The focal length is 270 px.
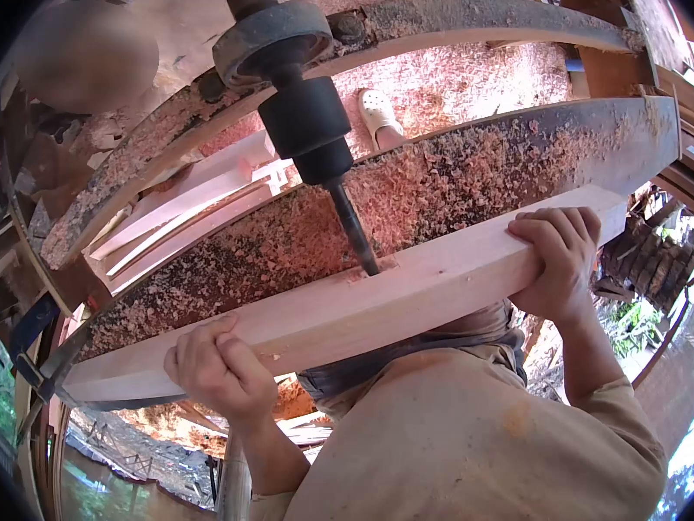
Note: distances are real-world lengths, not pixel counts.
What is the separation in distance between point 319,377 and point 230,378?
0.24 meters

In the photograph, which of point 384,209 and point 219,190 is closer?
point 384,209

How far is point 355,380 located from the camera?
40.8cm

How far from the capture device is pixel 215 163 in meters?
0.60

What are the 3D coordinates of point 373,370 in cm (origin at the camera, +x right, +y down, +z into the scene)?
(4.1, 17.4, 39.7)

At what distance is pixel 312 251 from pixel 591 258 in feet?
1.01

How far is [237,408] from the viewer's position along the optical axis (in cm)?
20.3

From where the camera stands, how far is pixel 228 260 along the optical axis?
10.90 inches

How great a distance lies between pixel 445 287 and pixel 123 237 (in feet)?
3.18

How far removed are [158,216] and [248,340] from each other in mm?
708

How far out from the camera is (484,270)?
0.21m

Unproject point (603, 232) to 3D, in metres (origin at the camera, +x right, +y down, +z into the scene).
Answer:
(0.303, -0.035, 0.204)

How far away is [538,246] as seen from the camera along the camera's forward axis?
0.672 feet

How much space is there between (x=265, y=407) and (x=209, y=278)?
0.16m

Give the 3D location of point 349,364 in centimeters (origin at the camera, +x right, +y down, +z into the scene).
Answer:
(0.4, 16.4, 39.8)

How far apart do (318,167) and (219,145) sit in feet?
2.37

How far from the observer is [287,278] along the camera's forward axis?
0.30m

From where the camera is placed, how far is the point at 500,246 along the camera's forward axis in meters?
0.23

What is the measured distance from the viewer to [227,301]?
30.0 cm
